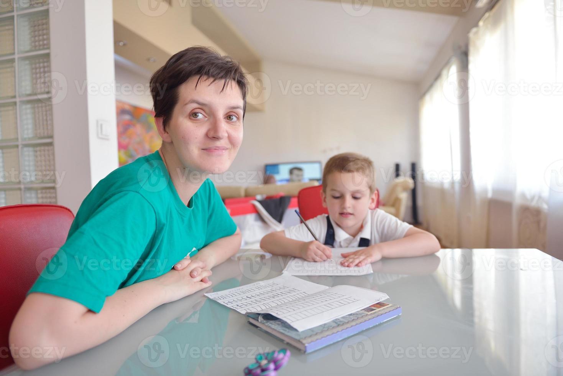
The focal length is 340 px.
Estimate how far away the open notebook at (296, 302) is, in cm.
71.0
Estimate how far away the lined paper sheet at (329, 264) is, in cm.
101.5
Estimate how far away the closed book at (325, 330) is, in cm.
58.3
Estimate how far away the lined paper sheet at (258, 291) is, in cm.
80.0
